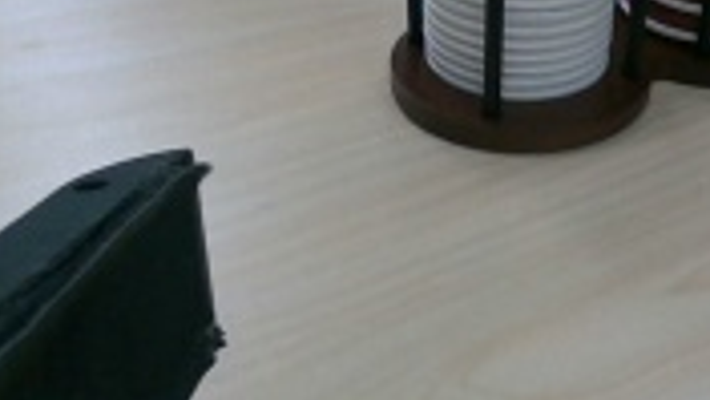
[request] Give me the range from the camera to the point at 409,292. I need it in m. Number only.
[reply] 0.267
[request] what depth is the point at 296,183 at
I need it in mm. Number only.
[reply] 315
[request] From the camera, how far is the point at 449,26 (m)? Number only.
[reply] 0.321
